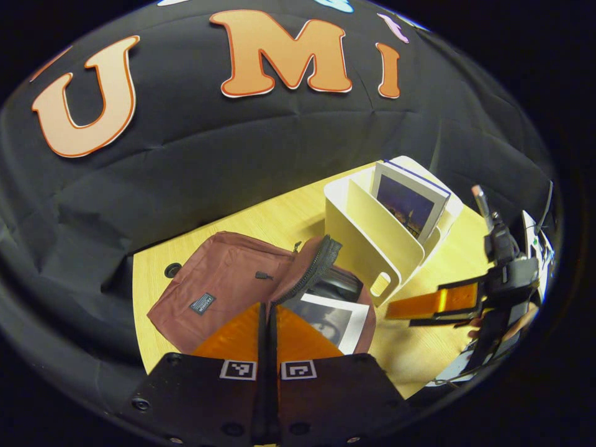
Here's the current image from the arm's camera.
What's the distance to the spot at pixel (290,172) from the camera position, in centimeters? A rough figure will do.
59 cm.
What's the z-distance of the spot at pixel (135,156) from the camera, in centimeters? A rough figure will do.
29 cm.
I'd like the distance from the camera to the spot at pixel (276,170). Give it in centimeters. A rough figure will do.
55 cm.
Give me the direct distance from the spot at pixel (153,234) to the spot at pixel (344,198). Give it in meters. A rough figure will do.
0.52 m.
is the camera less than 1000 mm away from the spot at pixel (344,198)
Yes.
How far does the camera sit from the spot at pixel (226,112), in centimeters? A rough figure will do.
35 cm.
